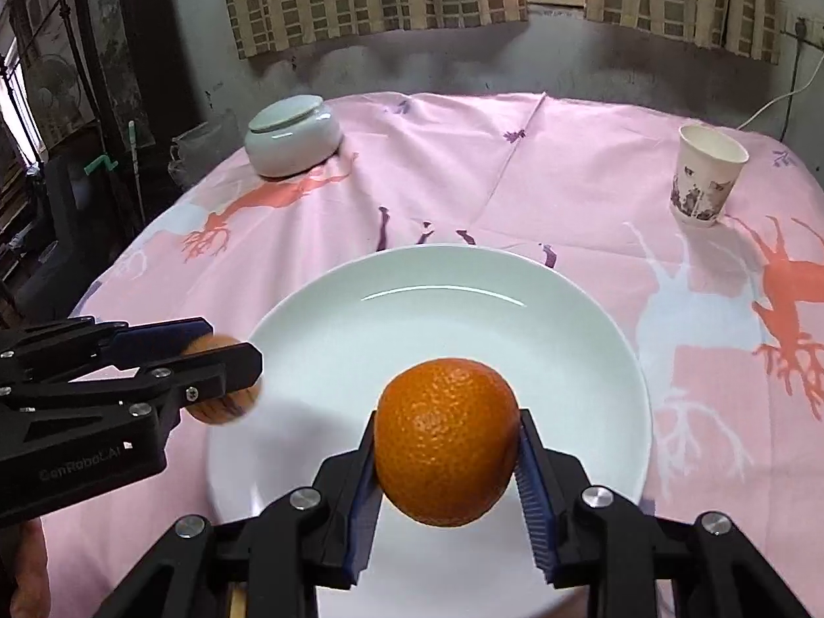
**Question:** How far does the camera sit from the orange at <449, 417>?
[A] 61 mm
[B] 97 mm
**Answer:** [B]

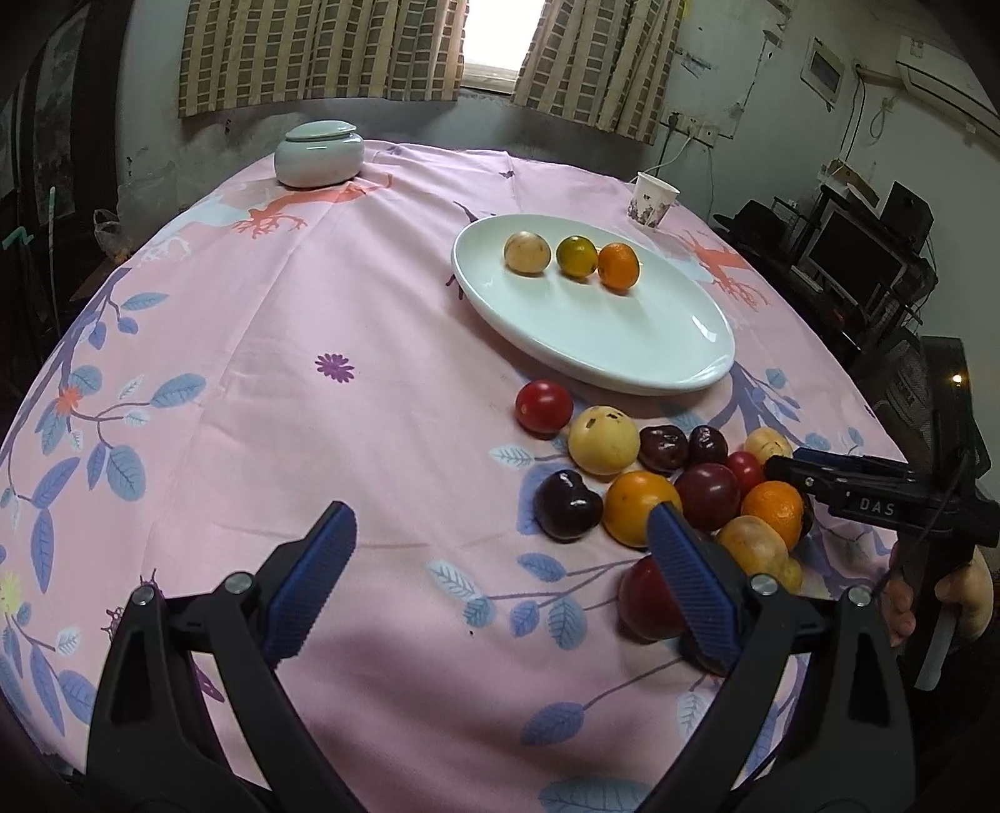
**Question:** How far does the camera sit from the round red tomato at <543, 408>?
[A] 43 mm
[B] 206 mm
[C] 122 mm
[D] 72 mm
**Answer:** [B]

